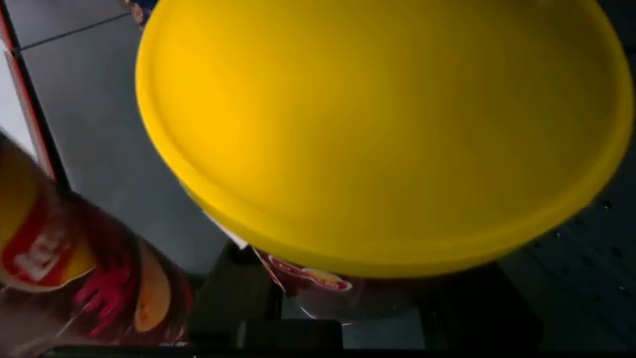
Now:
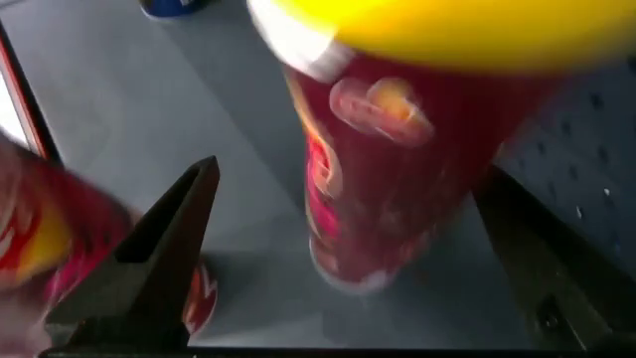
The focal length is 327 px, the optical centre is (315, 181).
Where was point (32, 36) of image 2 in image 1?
[52, 77]
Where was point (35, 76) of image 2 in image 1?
[51, 113]
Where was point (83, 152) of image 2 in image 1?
[90, 185]
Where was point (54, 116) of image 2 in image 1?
[66, 151]
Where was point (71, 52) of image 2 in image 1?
[85, 92]
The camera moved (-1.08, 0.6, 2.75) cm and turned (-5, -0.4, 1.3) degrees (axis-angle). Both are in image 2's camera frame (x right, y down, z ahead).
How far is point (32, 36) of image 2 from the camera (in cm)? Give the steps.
In image 1: (52, 77)
Lens distortion: small
Without the rotation = (52, 77) rotated by (5, 0.4, -1.3) degrees = (45, 52)
Parallax in y = 52 - 36 = 16 px
Pixels from centre = 52 - 181 = -129 px
Depth = (focal length * move down - pixels from centre * move ahead) / parallax = (327 * 0.6 - (-129) * 2.75) / 16 = (196.2 - (-354.75)) / 16 = 550.95 / 16 = 34.4 cm
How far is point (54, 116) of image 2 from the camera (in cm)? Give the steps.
In image 1: (66, 151)
Lens distortion: small
Without the rotation = (66, 151) rotated by (5, 0.4, -1.3) degrees = (66, 128)
Parallax in x = 66 - 54 = 12 px
Pixels from centre = 66 - 315 = -249 px
Depth = (focal length * move right - pixels from centre * move ahead) / parallax = (327 * (-1.08) - (-249) * 2.75) / 12 = (-353.16 - (-684.75)) / 12 = 331.59 / 12 = 27.6 cm
